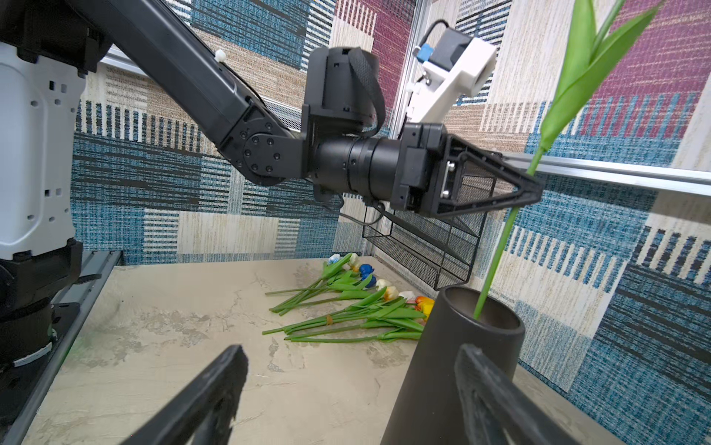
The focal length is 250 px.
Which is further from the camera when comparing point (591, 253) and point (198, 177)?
point (198, 177)

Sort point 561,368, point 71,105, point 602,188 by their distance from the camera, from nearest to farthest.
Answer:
1. point 71,105
2. point 602,188
3. point 561,368

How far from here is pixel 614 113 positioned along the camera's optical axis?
0.440 m

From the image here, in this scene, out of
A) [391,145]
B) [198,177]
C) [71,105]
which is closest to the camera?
[391,145]

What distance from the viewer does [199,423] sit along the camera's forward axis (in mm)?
68

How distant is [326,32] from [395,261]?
0.678 m

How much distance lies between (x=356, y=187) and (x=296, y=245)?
2.085 feet

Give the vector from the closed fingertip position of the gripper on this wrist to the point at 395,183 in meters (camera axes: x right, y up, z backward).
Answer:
(0.035, 0.076, -0.100)

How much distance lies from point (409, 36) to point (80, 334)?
1045 mm

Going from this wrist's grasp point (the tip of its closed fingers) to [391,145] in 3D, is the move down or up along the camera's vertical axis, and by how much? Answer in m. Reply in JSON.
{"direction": "up", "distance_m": 0.112}

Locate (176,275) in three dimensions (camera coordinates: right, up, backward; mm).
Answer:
(-388, -116, -551)

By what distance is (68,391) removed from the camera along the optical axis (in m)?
0.291

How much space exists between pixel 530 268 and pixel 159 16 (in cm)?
70.5

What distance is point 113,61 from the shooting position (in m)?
0.490

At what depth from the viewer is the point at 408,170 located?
0.619 ft

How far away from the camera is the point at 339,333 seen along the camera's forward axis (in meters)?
0.484

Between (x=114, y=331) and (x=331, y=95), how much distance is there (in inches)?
18.09

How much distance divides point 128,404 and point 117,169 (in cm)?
48.4

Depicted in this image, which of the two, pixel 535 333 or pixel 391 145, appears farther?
pixel 535 333

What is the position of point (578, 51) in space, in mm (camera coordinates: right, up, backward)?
(157, 109, -173)

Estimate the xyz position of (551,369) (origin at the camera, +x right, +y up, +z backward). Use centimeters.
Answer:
(40.2, -28.3, -50.3)

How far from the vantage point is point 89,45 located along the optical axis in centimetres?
26.1

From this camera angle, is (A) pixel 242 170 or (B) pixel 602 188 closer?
(A) pixel 242 170

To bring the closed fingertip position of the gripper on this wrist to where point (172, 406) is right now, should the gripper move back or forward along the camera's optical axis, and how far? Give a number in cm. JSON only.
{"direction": "back", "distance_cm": 3.0}

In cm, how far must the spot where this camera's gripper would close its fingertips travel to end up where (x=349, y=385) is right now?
34.1

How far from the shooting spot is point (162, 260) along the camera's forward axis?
0.647 m

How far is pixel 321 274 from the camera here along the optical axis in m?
0.702
